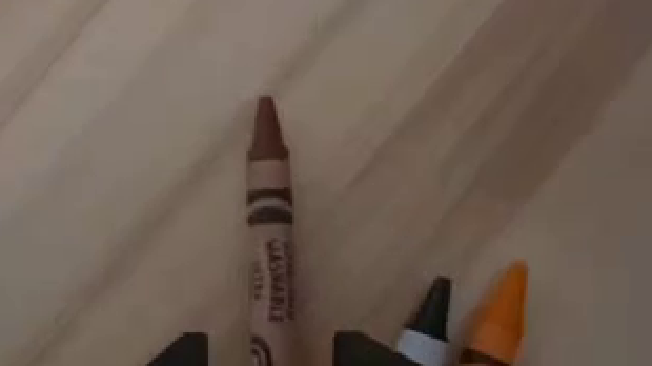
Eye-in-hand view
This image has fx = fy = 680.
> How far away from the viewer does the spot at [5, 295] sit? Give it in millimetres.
About 120 mm
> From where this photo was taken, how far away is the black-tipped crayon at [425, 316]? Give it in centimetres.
About 12.4 cm
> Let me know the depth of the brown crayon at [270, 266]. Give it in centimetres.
About 12.2 cm
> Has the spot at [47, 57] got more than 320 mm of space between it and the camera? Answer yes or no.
No
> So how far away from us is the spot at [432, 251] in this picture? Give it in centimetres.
About 13.0 cm
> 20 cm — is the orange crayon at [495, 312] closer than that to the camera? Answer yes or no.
Yes
